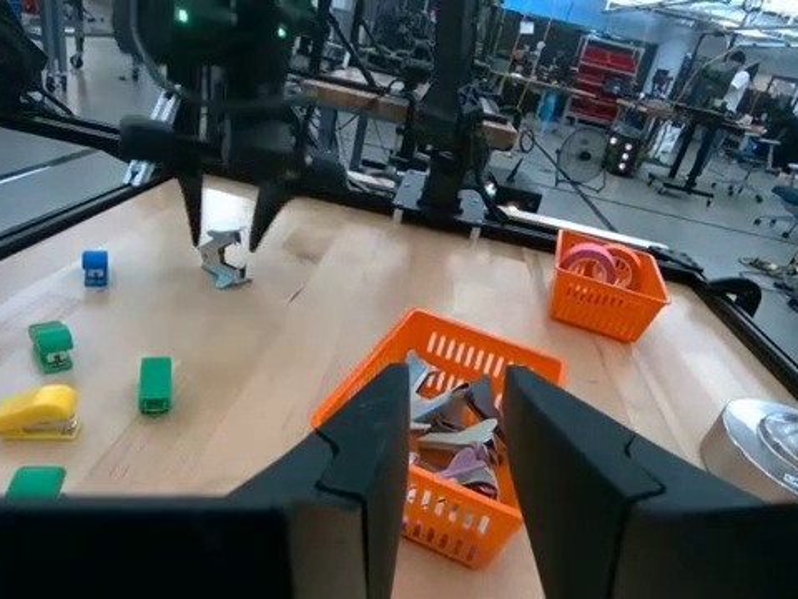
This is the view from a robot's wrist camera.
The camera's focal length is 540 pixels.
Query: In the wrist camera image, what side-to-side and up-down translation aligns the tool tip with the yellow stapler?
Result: Left by 20.3 centimetres; down by 9.5 centimetres.
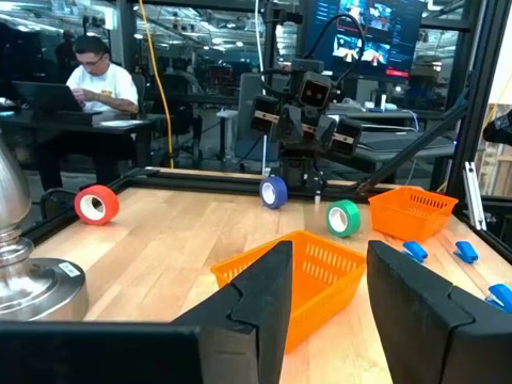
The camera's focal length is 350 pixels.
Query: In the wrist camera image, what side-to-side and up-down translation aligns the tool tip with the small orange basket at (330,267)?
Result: Right by 3.1 centimetres; down by 17.7 centimetres.
